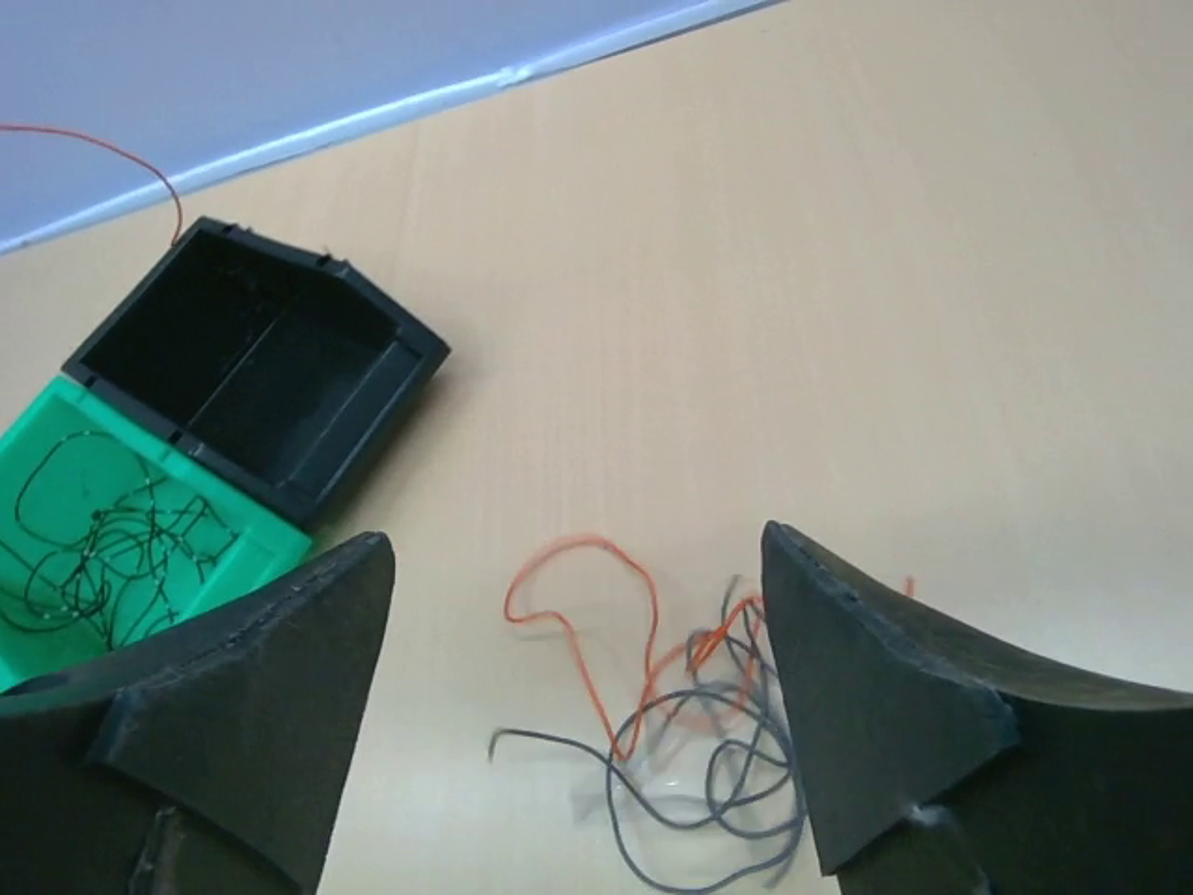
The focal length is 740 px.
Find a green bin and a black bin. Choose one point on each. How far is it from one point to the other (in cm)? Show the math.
Green bin: pixel (114, 541), depth ≈ 42.4 cm
Black bin: pixel (260, 373), depth ≈ 46.5 cm
Gap across the image ≈ 12.1 cm
Depth gap = 46.5 − 42.4 = 4.1 cm
Distance = √(gap across the image² + depth gap²) = √(12.1² + 4.1²) = 12.8 cm
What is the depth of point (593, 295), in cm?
40.9
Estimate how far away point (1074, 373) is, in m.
0.303
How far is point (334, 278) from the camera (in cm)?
37.1
